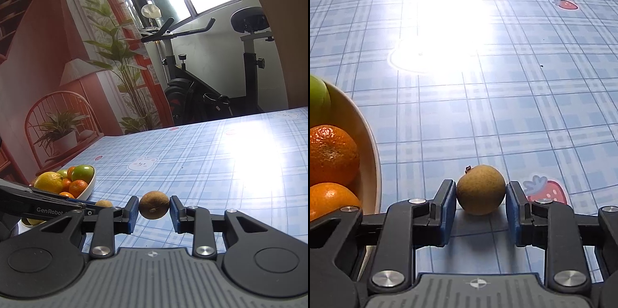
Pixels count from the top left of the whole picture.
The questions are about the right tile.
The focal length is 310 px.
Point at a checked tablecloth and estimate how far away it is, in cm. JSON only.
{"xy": [527, 66], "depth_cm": 25.3}
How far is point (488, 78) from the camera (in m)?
0.239
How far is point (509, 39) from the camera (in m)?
0.277
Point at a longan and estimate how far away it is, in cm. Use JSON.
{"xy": [480, 190], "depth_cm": 14.3}
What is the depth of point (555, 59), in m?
0.263
